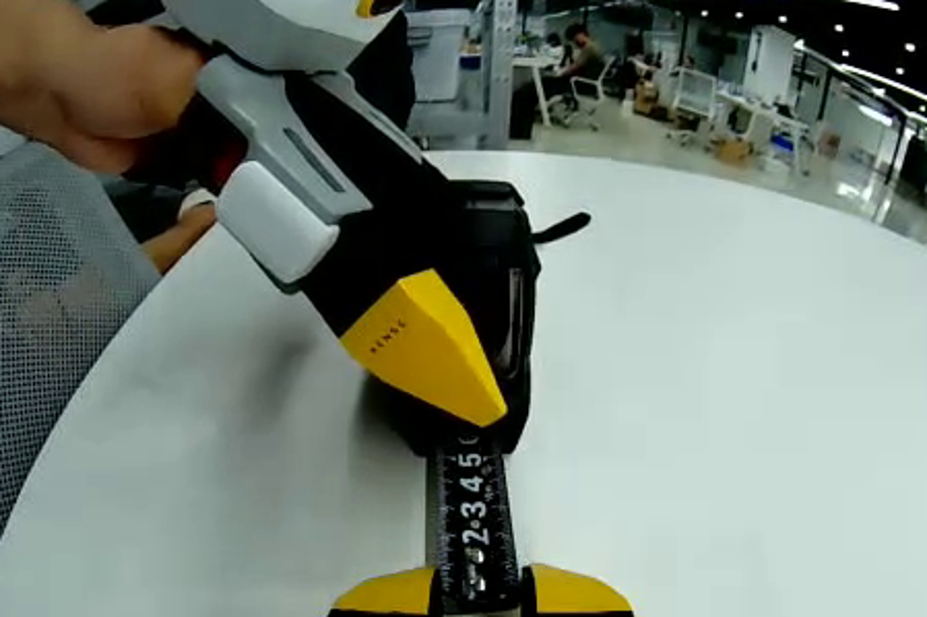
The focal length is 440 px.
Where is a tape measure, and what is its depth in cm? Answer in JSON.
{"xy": [475, 560], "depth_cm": 11.2}
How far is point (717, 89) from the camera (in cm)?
370.7
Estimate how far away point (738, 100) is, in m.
3.51
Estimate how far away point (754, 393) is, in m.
0.20
